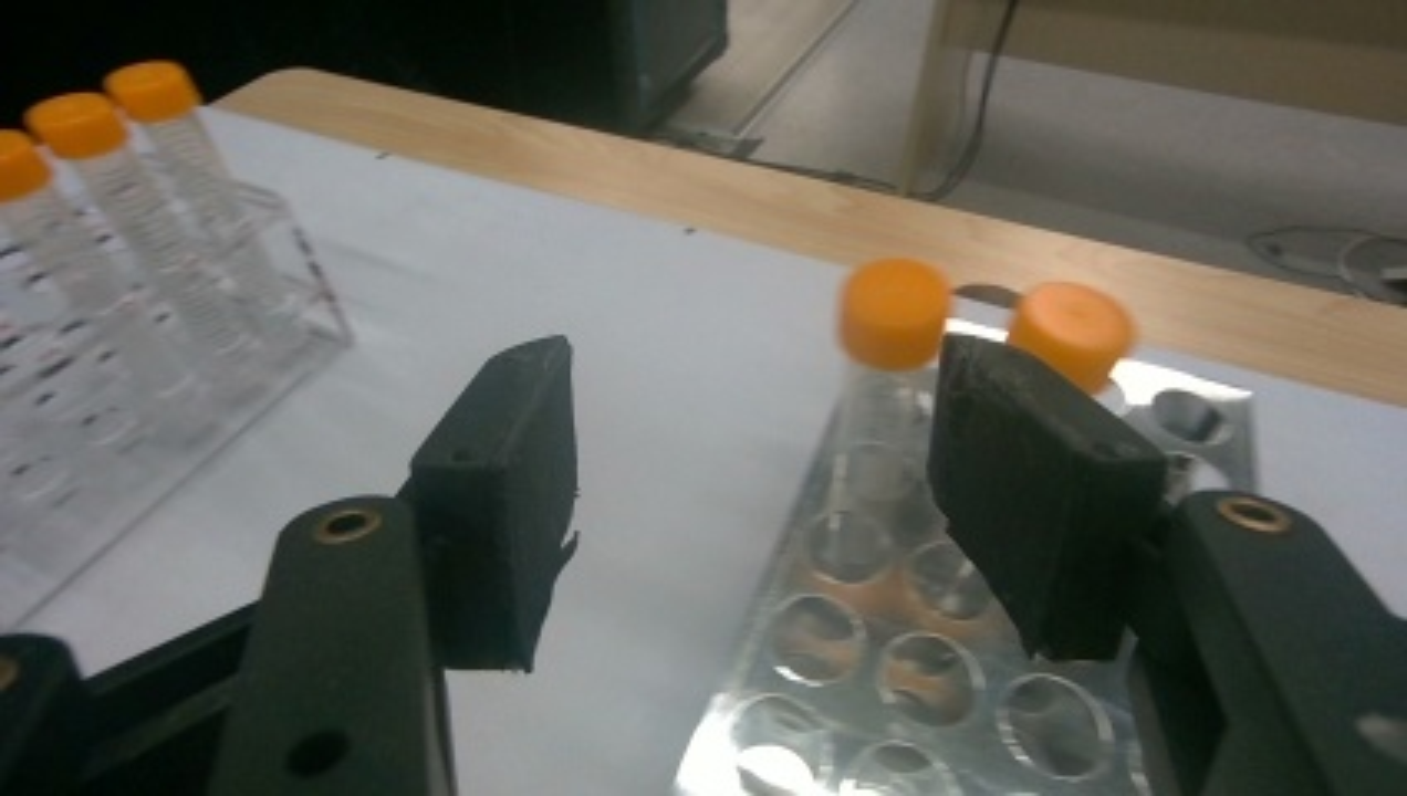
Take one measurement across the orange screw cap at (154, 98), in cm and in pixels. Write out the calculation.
Real size ≈ 1.8 cm
Edge pixels: (143, 65), (162, 121)
Apparent size = √((162 − 143)² + (121 − 65)²) = 59 px
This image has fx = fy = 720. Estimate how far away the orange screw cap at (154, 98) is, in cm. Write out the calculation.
Distance from the camera = focal length × real size / apparent size = 720 × 1.8 / 59 = 22.0 cm
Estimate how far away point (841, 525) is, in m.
0.167
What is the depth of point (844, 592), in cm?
15.4
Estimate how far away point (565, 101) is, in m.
1.485
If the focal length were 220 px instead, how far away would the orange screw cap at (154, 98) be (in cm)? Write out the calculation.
Distance from the camera = focal length × real size / apparent size = 220 × 1.8 / 59 = 6.7 cm
